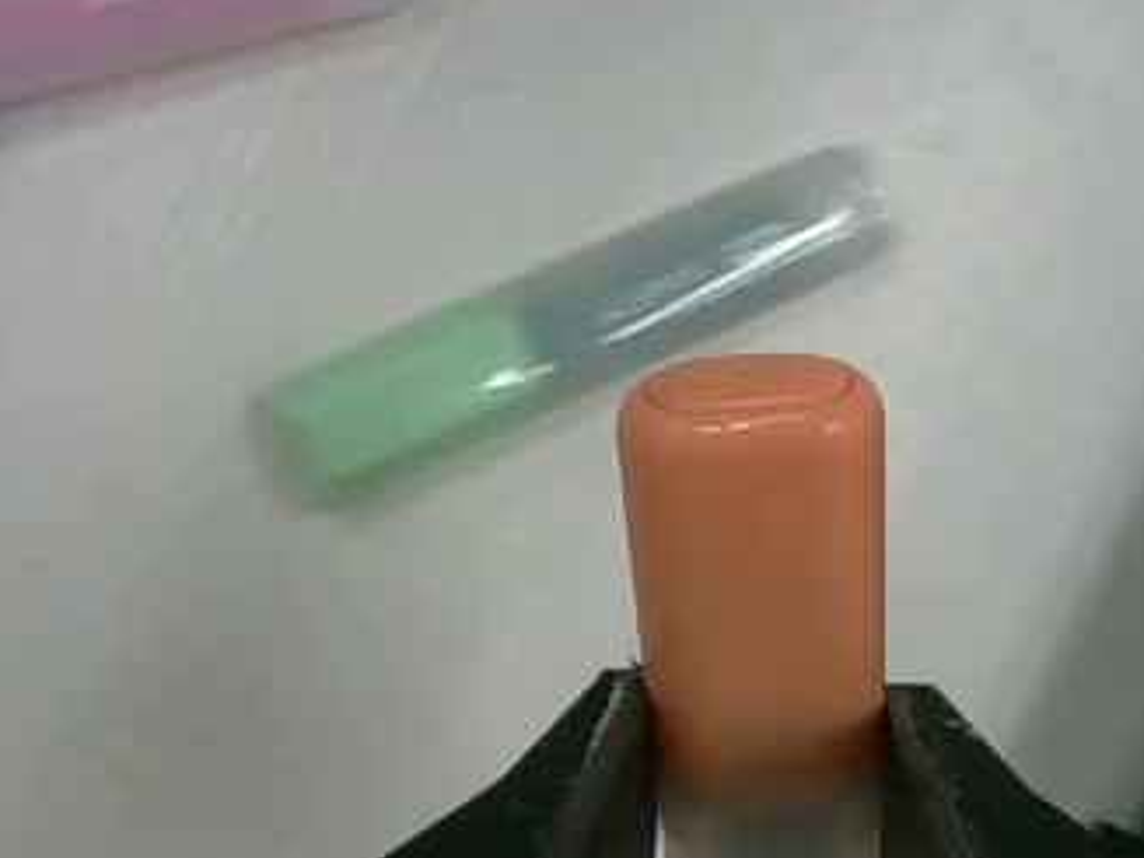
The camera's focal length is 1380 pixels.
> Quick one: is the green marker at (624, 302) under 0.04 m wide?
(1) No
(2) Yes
2
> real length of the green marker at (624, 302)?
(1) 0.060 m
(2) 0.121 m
2
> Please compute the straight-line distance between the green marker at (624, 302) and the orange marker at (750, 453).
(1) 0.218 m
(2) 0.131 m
2
